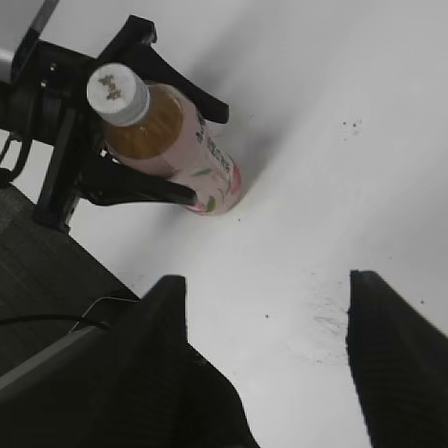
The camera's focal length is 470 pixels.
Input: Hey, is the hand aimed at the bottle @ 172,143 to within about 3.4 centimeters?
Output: Nope
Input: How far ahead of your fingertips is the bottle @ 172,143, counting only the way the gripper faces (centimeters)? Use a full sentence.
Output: Along where the gripper points, the separation between its tips and the bottle @ 172,143 is 18.0 centimeters.
